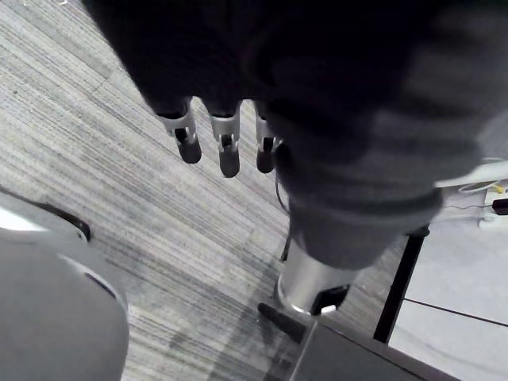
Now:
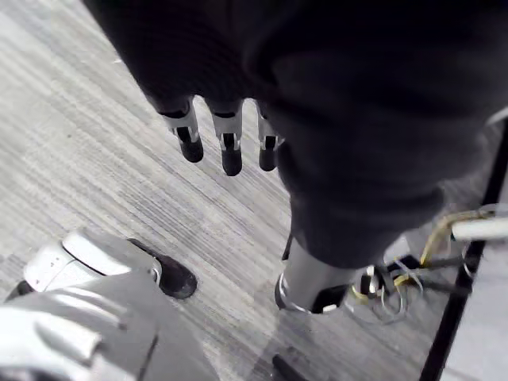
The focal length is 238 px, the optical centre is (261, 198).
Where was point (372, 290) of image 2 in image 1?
hidden
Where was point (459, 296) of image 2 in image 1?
[416, 239]
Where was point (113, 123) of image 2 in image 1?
[65, 77]
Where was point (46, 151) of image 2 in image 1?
out of view
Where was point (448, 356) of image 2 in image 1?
[406, 289]
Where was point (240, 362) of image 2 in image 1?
[228, 312]
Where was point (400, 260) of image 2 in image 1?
hidden
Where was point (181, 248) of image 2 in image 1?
[159, 212]
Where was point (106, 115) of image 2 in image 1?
[55, 68]
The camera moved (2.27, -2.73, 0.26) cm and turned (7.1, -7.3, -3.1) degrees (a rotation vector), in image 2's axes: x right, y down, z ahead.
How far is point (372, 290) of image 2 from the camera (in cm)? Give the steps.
Same point in image 1: hidden, so can't triangulate
Depth ≈ 63.9 cm
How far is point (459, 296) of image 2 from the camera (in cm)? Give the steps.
Same point in image 1: (416, 239)
Lens distortion: small
Corrected for the turn = (416, 239) rotated by (-7.1, 7.3, 3.1) degrees = (466, 287)
Shift in y = 287 − 296 = -9 px, too small to triangulate
Depth ≈ 75.8 cm
